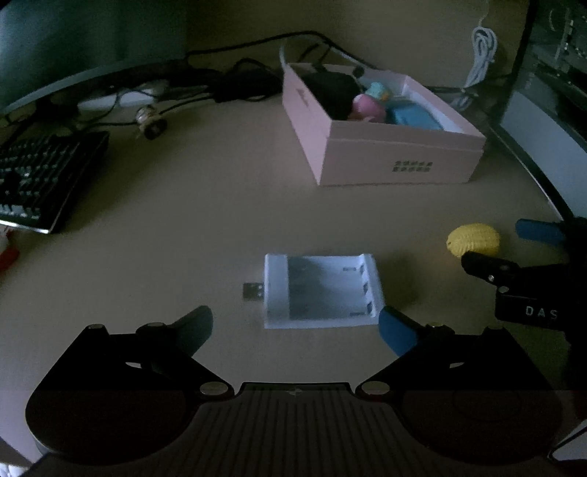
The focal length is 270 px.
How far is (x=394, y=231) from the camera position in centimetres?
22.2

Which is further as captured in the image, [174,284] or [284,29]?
[284,29]

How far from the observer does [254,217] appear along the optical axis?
22.0 centimetres

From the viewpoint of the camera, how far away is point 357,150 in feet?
0.727

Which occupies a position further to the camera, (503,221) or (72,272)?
(503,221)

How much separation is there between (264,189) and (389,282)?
0.133m

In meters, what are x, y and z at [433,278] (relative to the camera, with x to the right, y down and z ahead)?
(0.109, 0.028, 0.195)

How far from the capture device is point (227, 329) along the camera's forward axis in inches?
6.35

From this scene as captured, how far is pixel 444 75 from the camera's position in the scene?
0.383 metres

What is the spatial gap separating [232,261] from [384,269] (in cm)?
11.2

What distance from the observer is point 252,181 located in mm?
247

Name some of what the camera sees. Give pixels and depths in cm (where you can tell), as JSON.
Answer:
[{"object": "keyboard", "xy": [40, 180]}, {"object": "white battery charger", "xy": [323, 290], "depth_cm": 17.2}, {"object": "dim desk", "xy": [206, 206], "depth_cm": 22.5}]

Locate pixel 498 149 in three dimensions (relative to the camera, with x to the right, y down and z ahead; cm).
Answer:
(36.2, -16.7, 36.8)

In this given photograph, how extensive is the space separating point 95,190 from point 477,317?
14.77 inches

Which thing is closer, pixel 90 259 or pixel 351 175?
pixel 90 259

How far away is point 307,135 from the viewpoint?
26.1 centimetres

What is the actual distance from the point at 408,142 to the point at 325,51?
10.79 inches

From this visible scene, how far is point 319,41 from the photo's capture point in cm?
35.7
